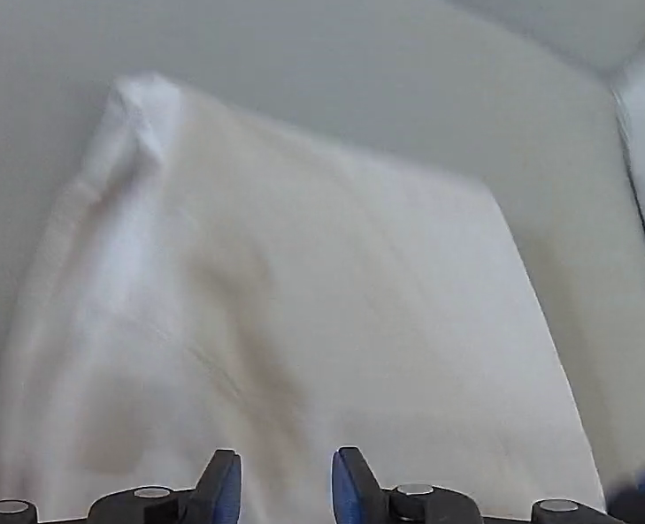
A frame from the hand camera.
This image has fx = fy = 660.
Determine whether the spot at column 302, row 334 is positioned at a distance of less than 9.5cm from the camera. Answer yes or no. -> no
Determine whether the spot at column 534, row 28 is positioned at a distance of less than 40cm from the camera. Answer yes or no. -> no
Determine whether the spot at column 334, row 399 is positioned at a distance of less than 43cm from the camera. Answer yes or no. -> yes
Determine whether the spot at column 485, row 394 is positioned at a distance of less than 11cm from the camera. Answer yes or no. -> no
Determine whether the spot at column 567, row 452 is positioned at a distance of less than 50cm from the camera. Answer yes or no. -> yes
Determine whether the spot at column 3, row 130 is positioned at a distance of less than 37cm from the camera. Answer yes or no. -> yes
